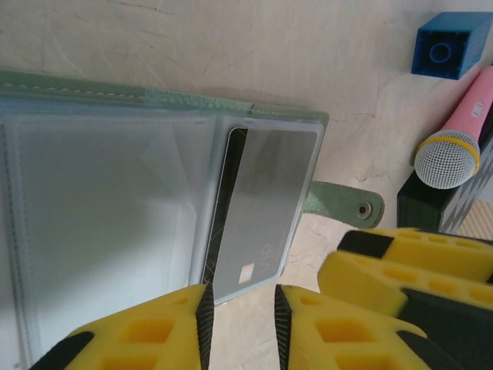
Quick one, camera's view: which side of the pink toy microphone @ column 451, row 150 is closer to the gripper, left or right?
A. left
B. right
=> A
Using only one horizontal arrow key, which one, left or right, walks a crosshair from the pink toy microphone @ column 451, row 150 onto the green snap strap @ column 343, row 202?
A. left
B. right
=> A
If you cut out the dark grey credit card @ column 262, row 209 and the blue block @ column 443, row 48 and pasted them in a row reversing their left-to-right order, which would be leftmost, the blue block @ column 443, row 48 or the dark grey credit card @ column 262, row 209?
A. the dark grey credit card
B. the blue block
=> B
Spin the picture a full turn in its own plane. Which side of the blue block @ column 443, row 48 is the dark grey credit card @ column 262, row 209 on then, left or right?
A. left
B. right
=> A
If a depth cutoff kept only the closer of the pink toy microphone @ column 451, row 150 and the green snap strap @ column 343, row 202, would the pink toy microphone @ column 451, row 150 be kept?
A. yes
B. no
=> B
